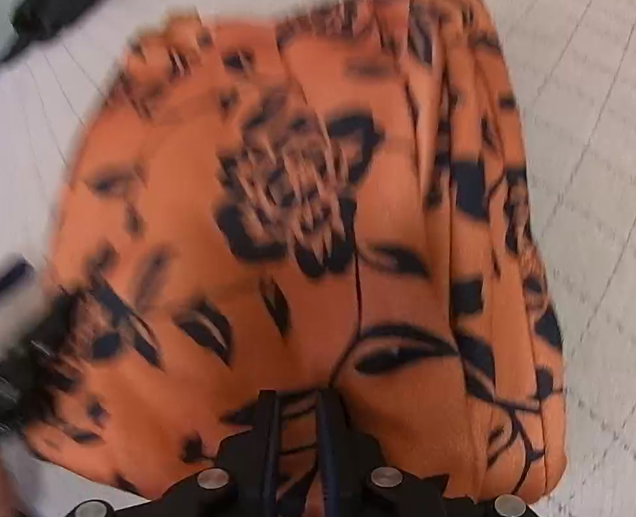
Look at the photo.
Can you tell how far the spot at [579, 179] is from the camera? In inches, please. Its depth is about 6.2 in.
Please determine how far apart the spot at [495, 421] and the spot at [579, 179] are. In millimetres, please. Just about 120 mm.
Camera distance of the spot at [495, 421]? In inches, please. It's about 4.5 in away.
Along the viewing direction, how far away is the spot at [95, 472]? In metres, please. Approximately 0.129 m.
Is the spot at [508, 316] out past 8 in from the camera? No.
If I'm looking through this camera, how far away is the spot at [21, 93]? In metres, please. I'd estimate 0.469 m.
